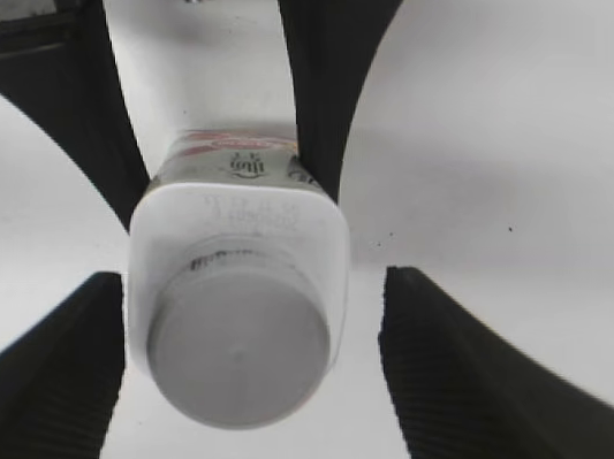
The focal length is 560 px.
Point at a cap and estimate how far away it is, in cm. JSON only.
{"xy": [236, 354], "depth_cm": 11.4}
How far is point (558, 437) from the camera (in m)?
0.064
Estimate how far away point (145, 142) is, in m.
0.232
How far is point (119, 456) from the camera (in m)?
0.261
